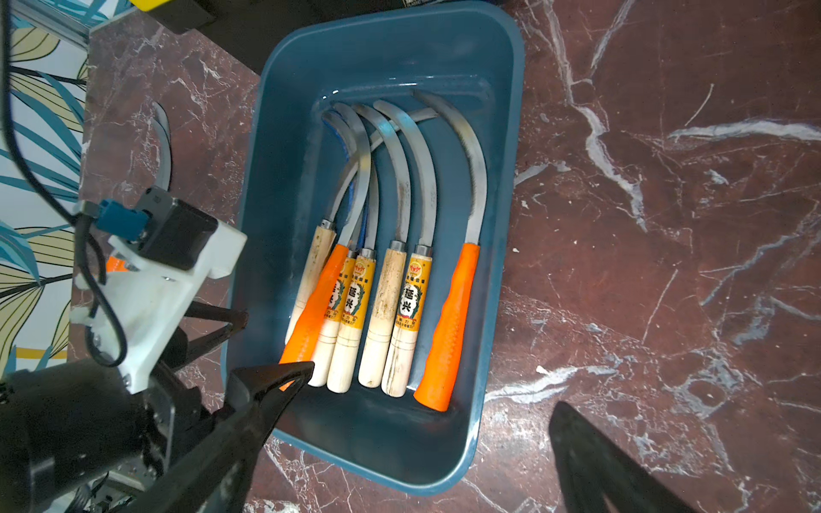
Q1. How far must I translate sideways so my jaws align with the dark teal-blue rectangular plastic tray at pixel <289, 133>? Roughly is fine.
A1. Left: 129mm

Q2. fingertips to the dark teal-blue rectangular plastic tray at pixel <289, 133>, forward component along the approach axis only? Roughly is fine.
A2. 278mm

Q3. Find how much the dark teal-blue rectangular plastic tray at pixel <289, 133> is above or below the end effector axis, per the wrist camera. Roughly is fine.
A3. Up: 56mm

